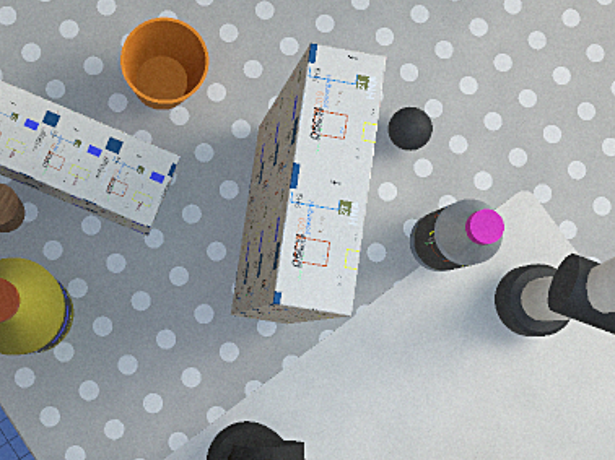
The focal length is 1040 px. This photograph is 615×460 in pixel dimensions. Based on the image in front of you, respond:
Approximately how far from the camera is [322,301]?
2.391 feet

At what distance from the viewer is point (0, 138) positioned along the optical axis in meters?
0.91

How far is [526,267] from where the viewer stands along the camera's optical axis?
1.03 m

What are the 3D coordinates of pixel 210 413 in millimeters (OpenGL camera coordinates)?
(-93, -176, -993)

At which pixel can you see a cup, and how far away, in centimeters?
[165, 62], 101.8 centimeters

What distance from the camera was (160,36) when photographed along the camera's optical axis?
0.98m

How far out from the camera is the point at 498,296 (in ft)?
3.41

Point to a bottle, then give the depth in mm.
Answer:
(25, 308), 733 mm

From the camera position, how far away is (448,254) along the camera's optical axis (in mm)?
950

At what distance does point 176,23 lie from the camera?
949 mm

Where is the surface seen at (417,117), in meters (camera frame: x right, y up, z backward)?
(0.105, 0.108, -1.016)

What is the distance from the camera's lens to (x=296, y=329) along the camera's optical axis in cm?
101.6
